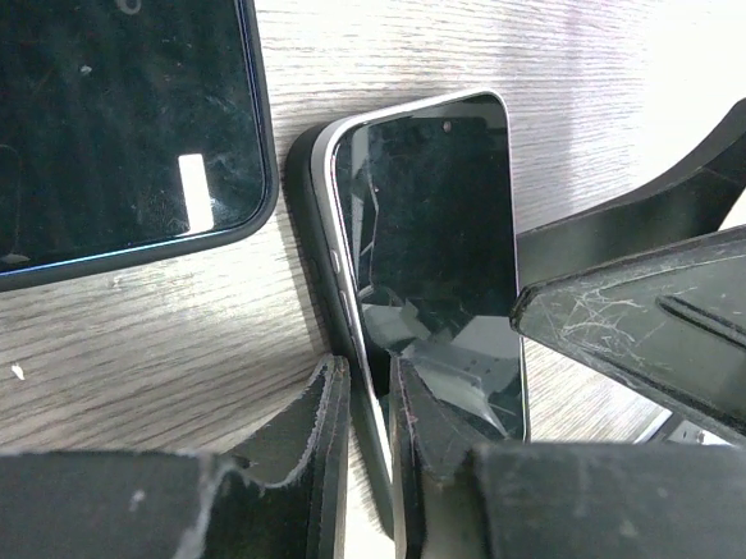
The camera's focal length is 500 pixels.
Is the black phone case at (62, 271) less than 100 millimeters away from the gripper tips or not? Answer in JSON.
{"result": true}
